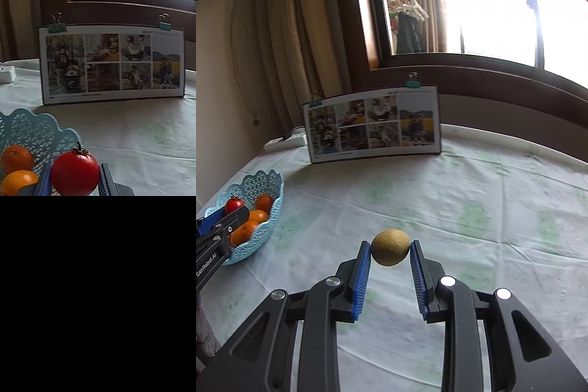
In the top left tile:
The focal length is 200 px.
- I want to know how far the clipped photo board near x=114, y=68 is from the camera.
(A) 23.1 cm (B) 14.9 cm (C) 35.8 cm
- (C)
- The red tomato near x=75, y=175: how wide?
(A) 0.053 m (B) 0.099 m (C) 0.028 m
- (C)
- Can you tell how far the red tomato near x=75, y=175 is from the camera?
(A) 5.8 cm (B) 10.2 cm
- (B)
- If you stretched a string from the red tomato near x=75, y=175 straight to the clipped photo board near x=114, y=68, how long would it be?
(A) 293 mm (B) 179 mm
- (A)
